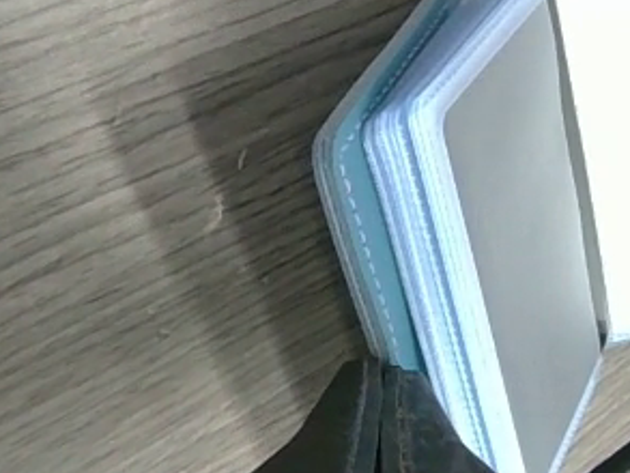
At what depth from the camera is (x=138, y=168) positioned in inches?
6.18

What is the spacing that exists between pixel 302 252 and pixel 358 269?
0.033 meters

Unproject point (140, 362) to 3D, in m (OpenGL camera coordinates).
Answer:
(-0.030, -0.022, -0.167)

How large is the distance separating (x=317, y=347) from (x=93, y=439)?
4.7cm

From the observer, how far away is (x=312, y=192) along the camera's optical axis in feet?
0.580

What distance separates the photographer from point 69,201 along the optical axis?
0.152m

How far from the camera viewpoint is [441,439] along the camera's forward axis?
0.107 meters

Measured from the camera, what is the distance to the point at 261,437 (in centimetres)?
18.5

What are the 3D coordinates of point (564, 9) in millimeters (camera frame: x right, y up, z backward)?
(49, 44, -179)

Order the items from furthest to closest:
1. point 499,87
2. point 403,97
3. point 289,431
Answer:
point 289,431
point 499,87
point 403,97

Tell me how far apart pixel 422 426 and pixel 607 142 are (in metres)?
0.100

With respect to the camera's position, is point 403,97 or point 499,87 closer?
point 403,97

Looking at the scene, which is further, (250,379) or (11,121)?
(250,379)

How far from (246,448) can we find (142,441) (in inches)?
0.89

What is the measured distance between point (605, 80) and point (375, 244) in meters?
0.071

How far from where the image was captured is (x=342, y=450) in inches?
4.09

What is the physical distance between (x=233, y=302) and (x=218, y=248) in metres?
0.011

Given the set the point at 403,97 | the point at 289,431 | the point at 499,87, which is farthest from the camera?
the point at 289,431

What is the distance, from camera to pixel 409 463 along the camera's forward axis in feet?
0.324

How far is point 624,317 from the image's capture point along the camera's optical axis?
0.208m

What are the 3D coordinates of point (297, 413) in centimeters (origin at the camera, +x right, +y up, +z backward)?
(-0.3, -3.6, -18.9)

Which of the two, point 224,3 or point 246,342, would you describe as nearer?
point 224,3

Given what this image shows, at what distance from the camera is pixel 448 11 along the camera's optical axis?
166 mm
